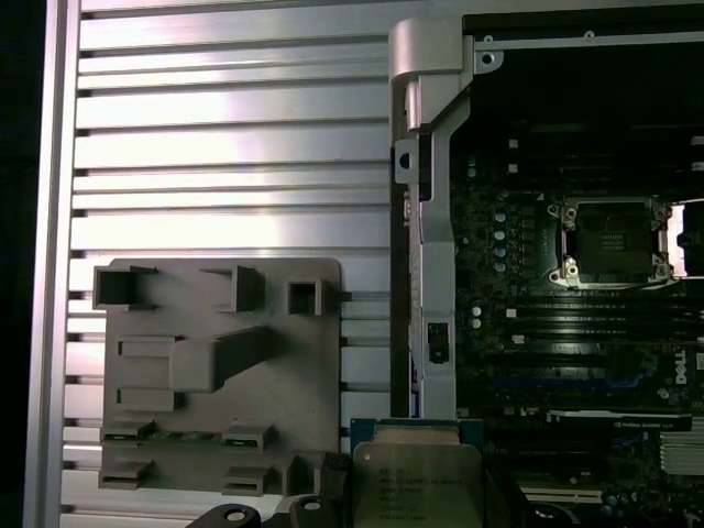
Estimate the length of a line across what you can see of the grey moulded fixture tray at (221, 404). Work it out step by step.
Real size ≈ 21.2 cm
Edge pixels: (106, 377), (339, 377)
Size in the image = 339 - 106 = 233 px
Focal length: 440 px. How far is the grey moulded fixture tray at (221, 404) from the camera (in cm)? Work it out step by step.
Depth = focal length × real size / size in the image = 440 × 21.2 / 233 = 40.0 cm
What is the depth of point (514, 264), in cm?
35.4
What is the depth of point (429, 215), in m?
0.230
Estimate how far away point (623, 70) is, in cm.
24.2
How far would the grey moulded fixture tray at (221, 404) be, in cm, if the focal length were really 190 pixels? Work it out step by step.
Depth = focal length × real size / size in the image = 190 × 21.2 / 233 = 17.3 cm
